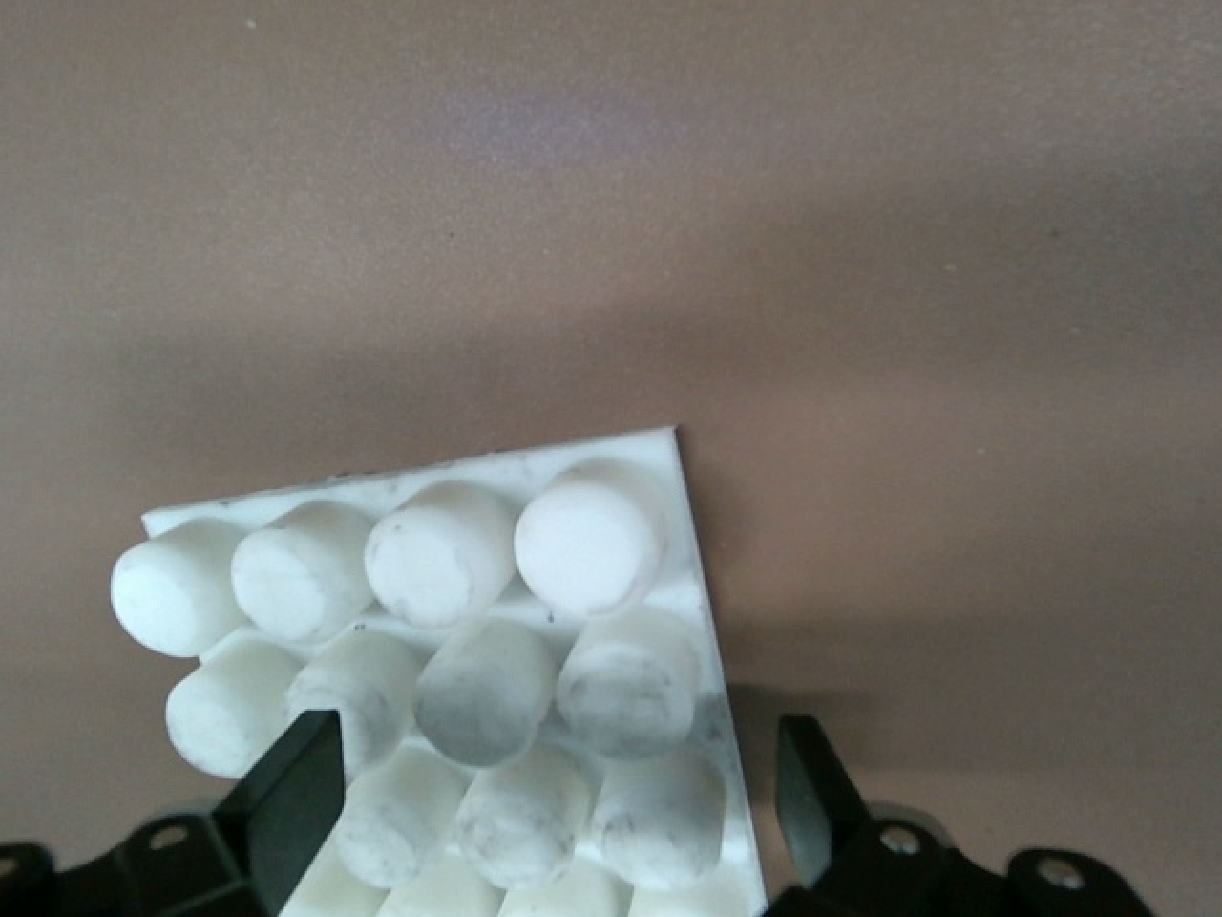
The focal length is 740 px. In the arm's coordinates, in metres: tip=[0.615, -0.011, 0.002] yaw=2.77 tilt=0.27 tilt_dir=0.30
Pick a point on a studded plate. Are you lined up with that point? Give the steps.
Studded plate: at (476, 669)
Where the gripper would land: (571, 720)
Gap right in the picture: about -0.015 m
Gap up in the picture: about 0.021 m
Picture right, in the arm's axes = (cos(yaw), sin(yaw)) = (cos(2.77), sin(2.77)) = (-0.932, 0.363)
Picture up, in the arm's axes = (-sin(yaw), cos(yaw)) = (-0.363, -0.932)
Move = gap right * picture right + gap up * picture up = -0.015 * (-0.932, 0.363) + 0.021 * (-0.363, -0.932) = (0.006, -0.025) m
Target = tip + move = (0.615, -0.011) + (0.006, -0.025) = (0.621, -0.036) m
Distance to move = sqrt(0.006^2 + (-0.025)^2) = 0.026 m
Lined up (within 0.02 m)? 0.026 >= 0.02, so no
